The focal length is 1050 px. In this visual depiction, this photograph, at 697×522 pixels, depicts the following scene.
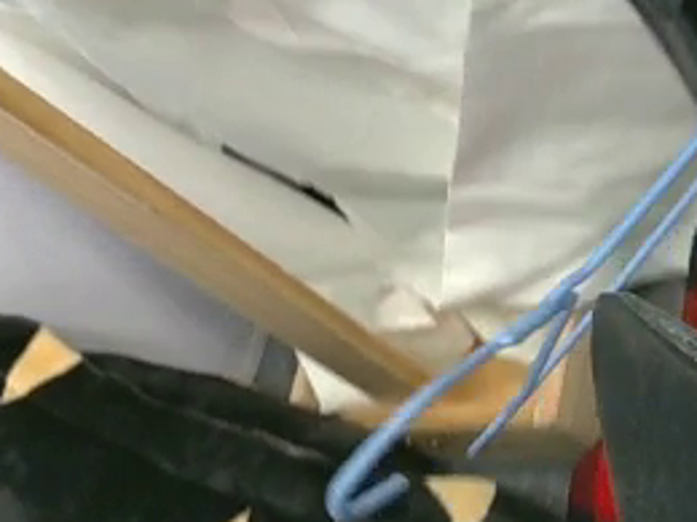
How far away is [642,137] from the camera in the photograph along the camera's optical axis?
54.3 centimetres

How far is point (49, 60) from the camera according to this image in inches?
25.83

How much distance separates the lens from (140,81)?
0.642m

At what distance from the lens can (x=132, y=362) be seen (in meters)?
0.739

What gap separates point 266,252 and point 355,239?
0.065m

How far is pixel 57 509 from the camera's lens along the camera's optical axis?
0.629 metres

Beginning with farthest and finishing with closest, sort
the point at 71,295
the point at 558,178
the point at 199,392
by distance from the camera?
the point at 71,295 → the point at 199,392 → the point at 558,178

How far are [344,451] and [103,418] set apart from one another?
0.161 meters

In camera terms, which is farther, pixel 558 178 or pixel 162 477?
pixel 162 477

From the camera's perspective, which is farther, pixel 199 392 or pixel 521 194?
pixel 199 392

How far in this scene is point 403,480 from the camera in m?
0.577

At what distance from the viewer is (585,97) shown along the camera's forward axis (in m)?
0.517

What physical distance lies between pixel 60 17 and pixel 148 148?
0.134m

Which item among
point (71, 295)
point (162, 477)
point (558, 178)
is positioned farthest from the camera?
point (71, 295)

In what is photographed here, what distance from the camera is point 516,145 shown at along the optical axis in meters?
0.546

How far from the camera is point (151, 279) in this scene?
855 millimetres

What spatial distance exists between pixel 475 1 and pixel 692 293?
15.4cm

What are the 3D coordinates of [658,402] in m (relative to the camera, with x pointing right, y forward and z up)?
(0.035, 0.124, -0.016)

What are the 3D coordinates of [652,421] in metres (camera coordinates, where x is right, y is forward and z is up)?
(0.035, 0.126, -0.019)

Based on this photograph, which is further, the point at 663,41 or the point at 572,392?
the point at 572,392

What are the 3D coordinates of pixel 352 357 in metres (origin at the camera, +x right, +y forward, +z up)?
(0.002, 0.626, -0.056)

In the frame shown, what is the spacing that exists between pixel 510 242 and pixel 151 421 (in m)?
0.246

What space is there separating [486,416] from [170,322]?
0.333 metres
